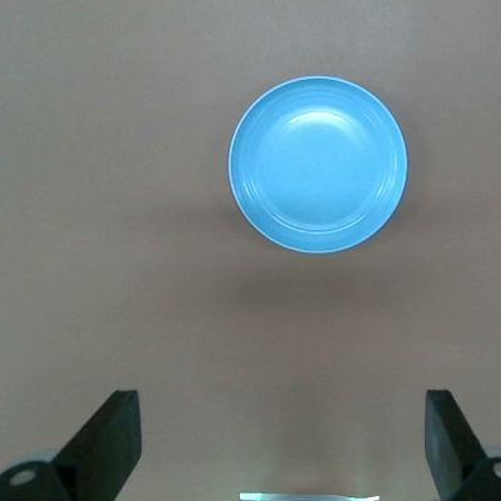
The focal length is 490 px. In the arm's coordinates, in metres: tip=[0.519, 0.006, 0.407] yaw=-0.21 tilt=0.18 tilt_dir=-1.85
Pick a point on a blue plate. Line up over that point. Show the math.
Blue plate: at (317, 163)
Spot straight below the gripper: (309, 176)
Offset right in the picture: about 0.009 m
Offset up in the picture: about 0.015 m
Picture right, in the arm's axes = (cos(yaw), sin(yaw)) = (cos(-0.21), sin(-0.21)) = (0.978, -0.208)
Picture up, in the arm's axes = (-sin(yaw), cos(yaw)) = (0.208, 0.978)
Move = offset right * picture right + offset up * picture up = 0.009 * (0.978, -0.208) + 0.015 * (0.208, 0.978) = (0.012, 0.013) m
New position = tip + move = (0.519, 0.006) + (0.012, 0.013) = (0.531, 0.019) m
Distance to move = sqrt(0.012^2 + 0.013^2) = 0.018 m
Already lined up (within 0.02 m)? 0.018 < 0.02, so yes
